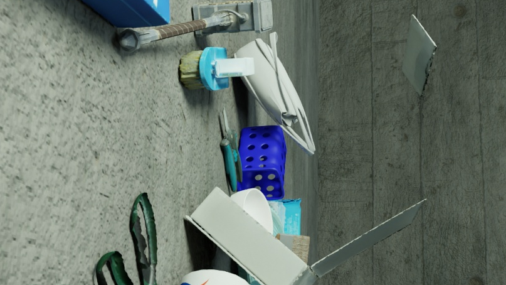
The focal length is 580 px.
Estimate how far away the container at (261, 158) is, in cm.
105.4
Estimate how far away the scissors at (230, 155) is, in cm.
95.2
